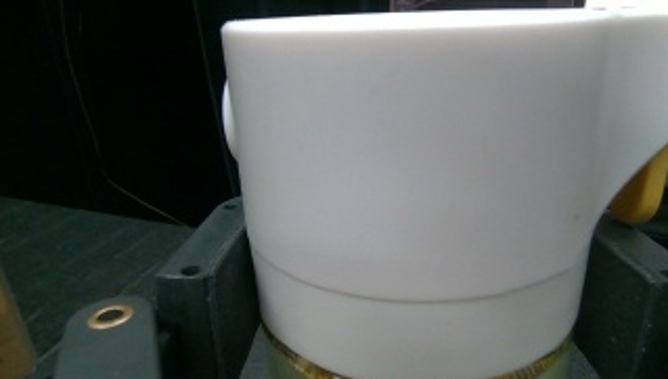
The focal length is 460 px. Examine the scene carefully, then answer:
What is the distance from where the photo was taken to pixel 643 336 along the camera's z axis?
0.066m

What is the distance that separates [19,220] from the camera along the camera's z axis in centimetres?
35.9

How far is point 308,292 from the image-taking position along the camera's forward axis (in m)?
0.068

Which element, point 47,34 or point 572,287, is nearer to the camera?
point 572,287

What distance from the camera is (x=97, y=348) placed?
0.062 metres

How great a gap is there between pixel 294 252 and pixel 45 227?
0.349m

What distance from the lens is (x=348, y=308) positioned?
6.5cm

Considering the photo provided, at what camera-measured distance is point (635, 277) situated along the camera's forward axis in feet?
0.222

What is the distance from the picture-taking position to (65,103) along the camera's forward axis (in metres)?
1.275

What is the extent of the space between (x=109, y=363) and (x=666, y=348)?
80 millimetres

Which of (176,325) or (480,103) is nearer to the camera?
(480,103)

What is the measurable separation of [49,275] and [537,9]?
187.5 centimetres

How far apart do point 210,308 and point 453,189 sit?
42 mm

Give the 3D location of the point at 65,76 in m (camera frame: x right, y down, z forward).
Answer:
(-0.694, -0.295, 1.234)

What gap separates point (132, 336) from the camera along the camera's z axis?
6.4 cm

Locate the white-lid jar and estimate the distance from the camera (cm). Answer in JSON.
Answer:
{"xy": [449, 199], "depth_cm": 5.6}

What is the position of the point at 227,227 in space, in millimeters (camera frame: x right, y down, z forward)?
(-19, 7, 86)

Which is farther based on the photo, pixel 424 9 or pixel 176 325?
pixel 424 9
